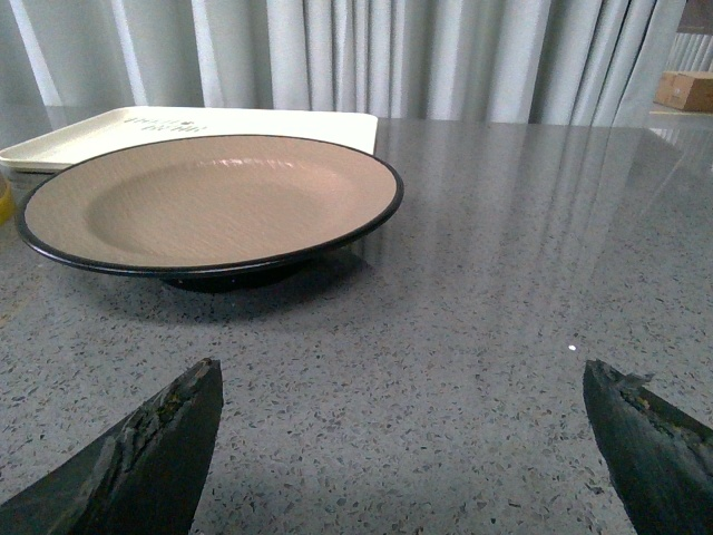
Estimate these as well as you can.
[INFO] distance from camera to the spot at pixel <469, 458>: 16.4 centimeters
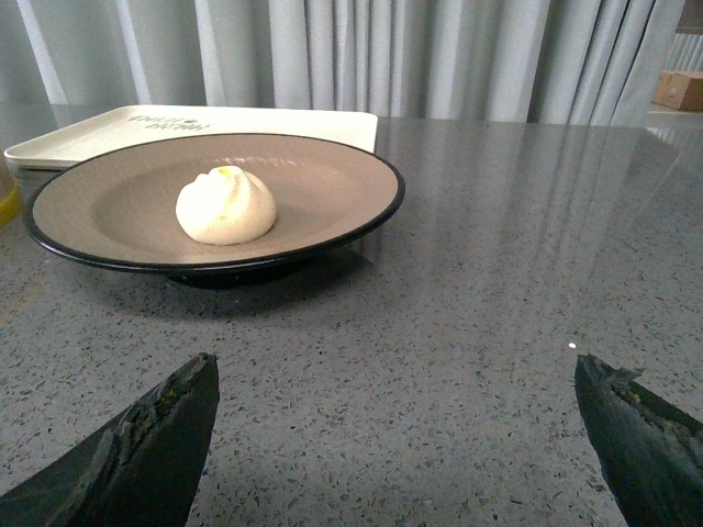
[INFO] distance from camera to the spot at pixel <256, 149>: 35.8 centimeters
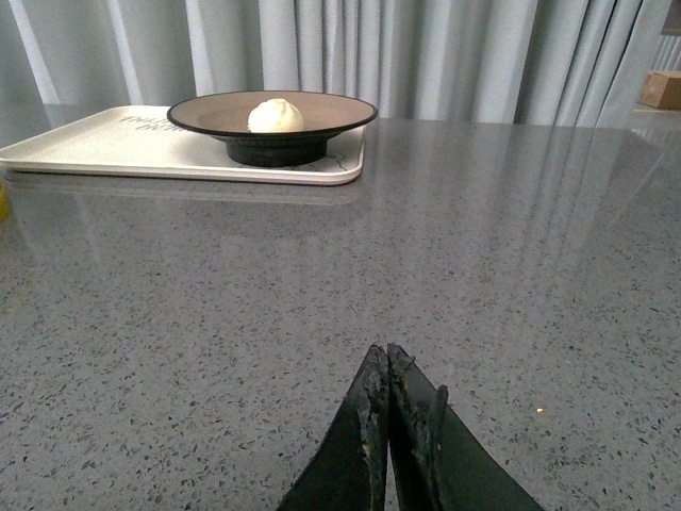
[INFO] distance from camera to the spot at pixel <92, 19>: 67.1 centimeters
